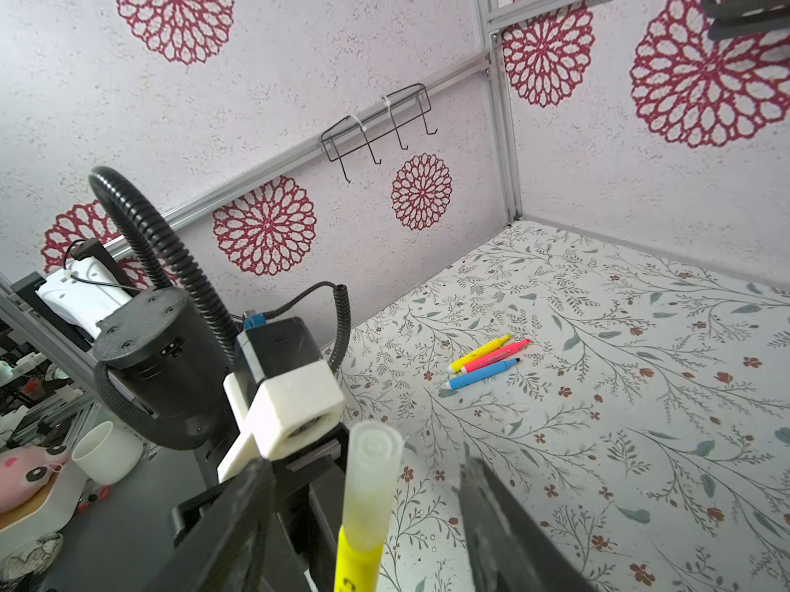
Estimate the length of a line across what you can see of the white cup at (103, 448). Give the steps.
Actual span ≈ 11.6 cm
Edges: (88, 433), (129, 472)
Apparent span = √((129 − 88)² + (472 − 433)²) = 57 px
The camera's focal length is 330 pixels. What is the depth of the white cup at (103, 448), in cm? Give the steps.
Distance = focal length × actual span ÷ apparent span = 330 × 11.6 ÷ 57 = 67.2 cm
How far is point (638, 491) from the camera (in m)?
0.359
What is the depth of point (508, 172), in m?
0.858
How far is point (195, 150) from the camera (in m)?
0.594
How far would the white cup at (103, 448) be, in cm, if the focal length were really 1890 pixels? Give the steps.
Distance = focal length × actual span ÷ apparent span = 1890 × 11.6 ÷ 57 = 384.6 cm
